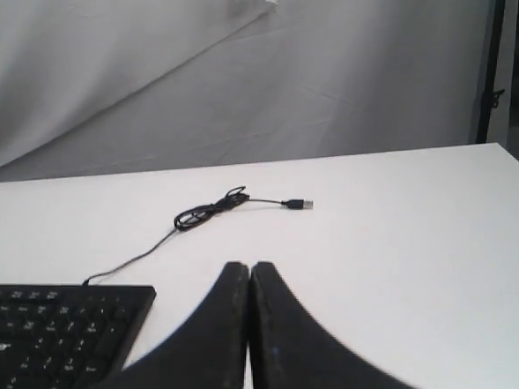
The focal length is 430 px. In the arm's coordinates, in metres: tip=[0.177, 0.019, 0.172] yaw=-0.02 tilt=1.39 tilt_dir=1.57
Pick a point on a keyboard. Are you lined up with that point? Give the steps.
Keyboard: at (39, 344)
Going straight down, the gripper lands: below the image
Error right in the image ≈ -0.193 m
Error up in the image ≈ 0.166 m
Image right, in the arm's axes = (cos(yaw), sin(yaw)) = (cos(-0.02), sin(-0.02)) = (1.000, -0.020)
Image up, in the arm's axes = (-sin(yaw), cos(yaw)) = (0.020, 1.000)
Move = error right × image right + error up × image up = -0.193 × (1.000, -0.020) + 0.166 × (0.020, 1.000) = (-0.190, 0.170) m
Target = tip + move = (0.177, 0.019) + (-0.190, 0.170) = (-0.013, 0.189) m
Length of the move = √((-0.190)² + 0.170²) = 0.255 m
Lined up (within 0.02 m)? 0.255 ≥ 0.02, so no
